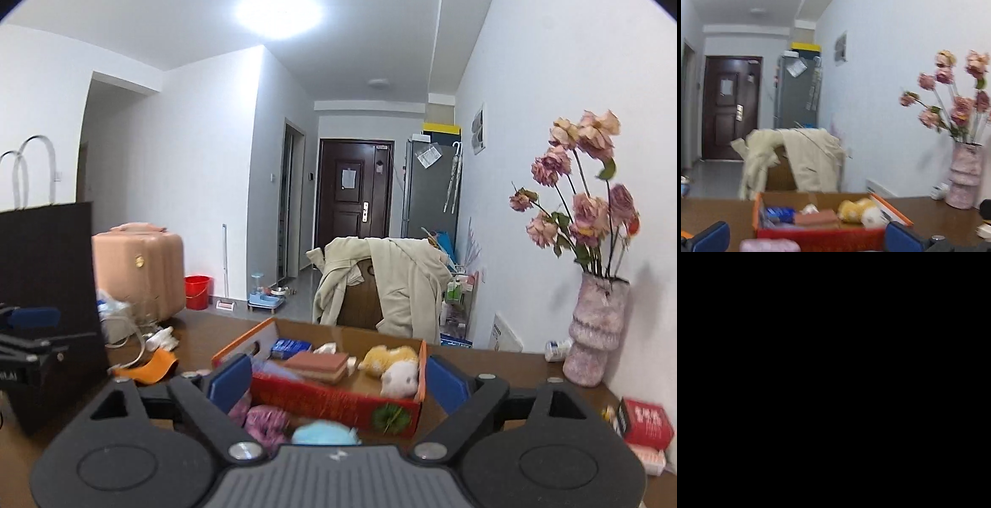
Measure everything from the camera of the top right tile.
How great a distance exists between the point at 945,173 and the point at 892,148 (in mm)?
504

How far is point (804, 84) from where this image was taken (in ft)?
10.497

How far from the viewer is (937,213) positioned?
2.429 feet

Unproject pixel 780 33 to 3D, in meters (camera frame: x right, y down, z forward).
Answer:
(-1.026, -1.818, 4.448)

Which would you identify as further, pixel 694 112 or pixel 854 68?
pixel 694 112

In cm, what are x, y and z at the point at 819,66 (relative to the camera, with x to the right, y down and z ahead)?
(-20.6, -80.1, 322.9)

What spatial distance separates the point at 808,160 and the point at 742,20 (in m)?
3.759

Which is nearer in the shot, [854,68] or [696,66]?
[854,68]

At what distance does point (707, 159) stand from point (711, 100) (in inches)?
46.23

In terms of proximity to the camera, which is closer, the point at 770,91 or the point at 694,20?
the point at 694,20

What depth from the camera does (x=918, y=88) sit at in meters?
1.268

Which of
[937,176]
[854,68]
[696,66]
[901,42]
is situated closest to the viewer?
[937,176]

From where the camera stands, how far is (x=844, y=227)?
58.5 cm

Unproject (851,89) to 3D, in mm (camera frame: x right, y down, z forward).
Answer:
(142, -334, 2211)

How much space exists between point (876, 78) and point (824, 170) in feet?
2.745

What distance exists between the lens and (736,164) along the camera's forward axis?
4207 millimetres

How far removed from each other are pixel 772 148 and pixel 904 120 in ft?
2.498

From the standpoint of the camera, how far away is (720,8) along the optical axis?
10.979 ft

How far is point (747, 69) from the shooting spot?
4538mm

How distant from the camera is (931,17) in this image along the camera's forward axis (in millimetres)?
1141

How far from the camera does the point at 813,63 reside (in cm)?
320.2

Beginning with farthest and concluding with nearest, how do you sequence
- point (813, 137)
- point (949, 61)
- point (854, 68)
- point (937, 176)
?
point (854, 68), point (813, 137), point (937, 176), point (949, 61)

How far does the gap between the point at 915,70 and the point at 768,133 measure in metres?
0.876
